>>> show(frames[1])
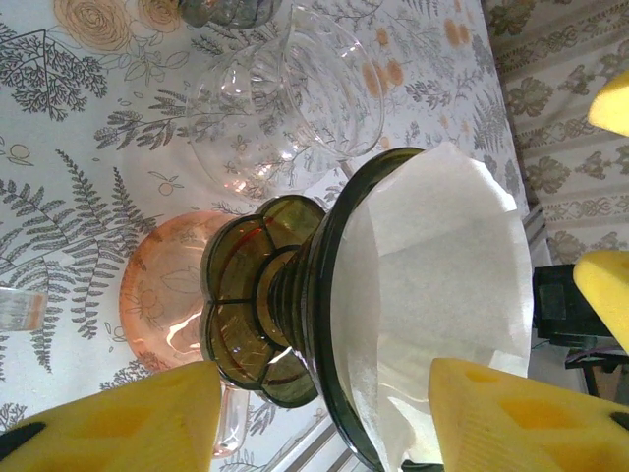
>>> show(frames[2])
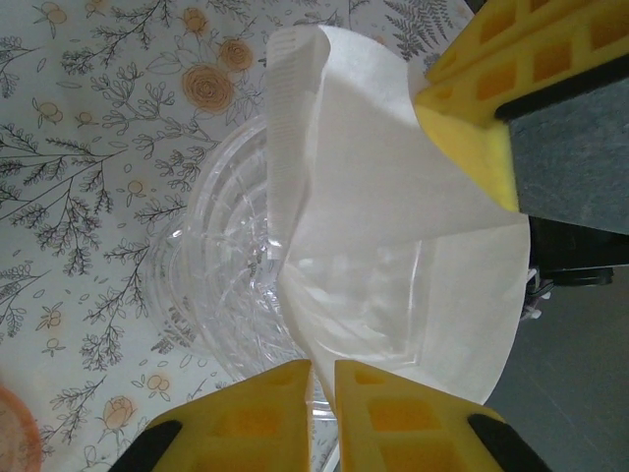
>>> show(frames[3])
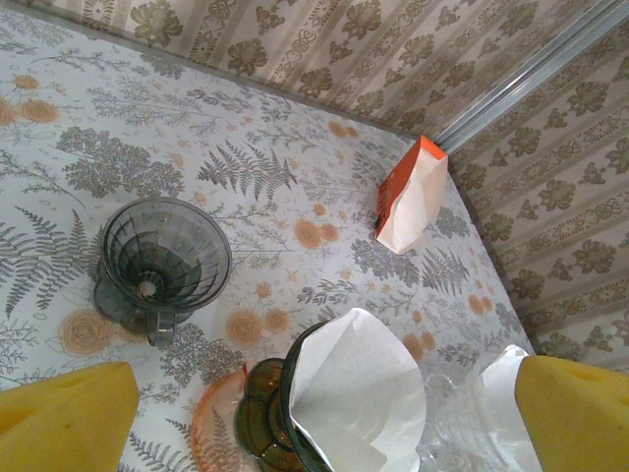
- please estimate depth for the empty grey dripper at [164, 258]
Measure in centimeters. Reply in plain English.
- The distance between the lens and the empty grey dripper at [164, 258] is 36.8 cm.
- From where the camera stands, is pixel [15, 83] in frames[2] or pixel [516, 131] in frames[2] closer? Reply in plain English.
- Between pixel [15, 83] in frames[2] and pixel [516, 131] in frames[2], the one that comes first in depth is pixel [516, 131] in frames[2].
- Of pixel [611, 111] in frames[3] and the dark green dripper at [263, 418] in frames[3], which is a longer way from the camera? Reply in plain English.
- Of pixel [611, 111] in frames[3] and the dark green dripper at [263, 418] in frames[3], the camera is farther from pixel [611, 111] in frames[3].
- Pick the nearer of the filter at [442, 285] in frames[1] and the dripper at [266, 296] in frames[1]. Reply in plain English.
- The filter at [442, 285] in frames[1] and the dripper at [266, 296] in frames[1] differ in depth, and the closer of them is the filter.
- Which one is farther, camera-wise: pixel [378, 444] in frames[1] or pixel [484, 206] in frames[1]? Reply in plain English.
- Between pixel [484, 206] in frames[1] and pixel [378, 444] in frames[1], the one that lies farther from the camera is pixel [484, 206] in frames[1].
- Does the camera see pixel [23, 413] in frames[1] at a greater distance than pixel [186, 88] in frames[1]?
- no
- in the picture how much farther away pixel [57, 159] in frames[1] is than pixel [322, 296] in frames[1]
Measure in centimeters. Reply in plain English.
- The depth gap between pixel [322, 296] in frames[1] and the farther pixel [57, 159] in frames[1] is 10.4 cm.
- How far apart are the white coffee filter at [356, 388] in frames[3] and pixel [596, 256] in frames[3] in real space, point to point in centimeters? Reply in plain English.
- Pixel [596, 256] in frames[3] lies at a distance from the white coffee filter at [356, 388] in frames[3] of about 66.8 cm.
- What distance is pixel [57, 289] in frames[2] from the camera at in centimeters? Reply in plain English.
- Measured from the camera, pixel [57, 289] in frames[2] is 23.2 cm away.
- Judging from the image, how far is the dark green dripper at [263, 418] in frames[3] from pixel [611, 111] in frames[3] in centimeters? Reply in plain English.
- The vector from the dark green dripper at [263, 418] in frames[3] to pixel [611, 111] in frames[3] has a length of 81.7 cm.
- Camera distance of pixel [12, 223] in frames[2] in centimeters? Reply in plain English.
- The distance between the lens and pixel [12, 223] in frames[2] is 22.6 cm.
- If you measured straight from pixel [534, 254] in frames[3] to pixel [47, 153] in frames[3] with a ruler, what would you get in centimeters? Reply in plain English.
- As the crow flies, pixel [534, 254] in frames[3] to pixel [47, 153] in frames[3] is 85.5 cm.
